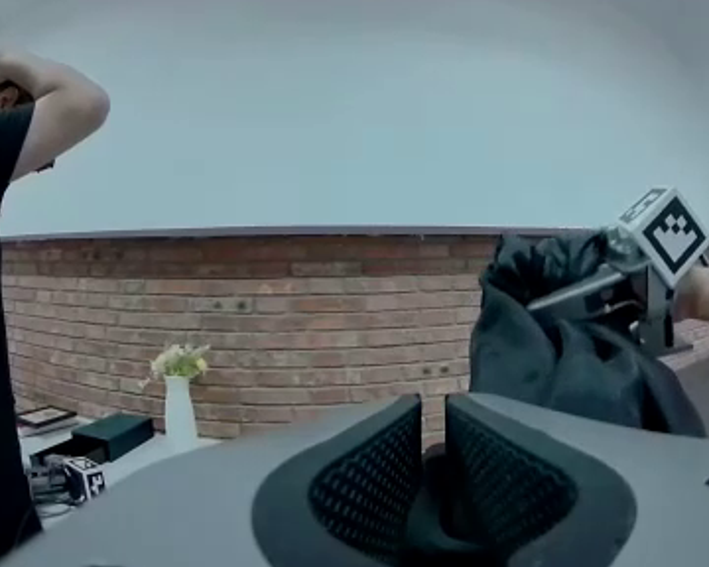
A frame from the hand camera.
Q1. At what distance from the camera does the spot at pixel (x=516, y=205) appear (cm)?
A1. approx. 88.0 cm

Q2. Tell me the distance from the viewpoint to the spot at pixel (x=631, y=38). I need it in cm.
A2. approx. 91.8 cm

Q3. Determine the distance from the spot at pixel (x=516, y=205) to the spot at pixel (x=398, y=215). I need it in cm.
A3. approx. 41.5 cm

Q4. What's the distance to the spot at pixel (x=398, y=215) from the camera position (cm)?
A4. approx. 89.9 cm

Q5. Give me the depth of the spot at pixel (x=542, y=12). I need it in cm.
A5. approx. 95.2 cm

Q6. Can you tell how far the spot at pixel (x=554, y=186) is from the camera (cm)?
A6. approx. 87.7 cm

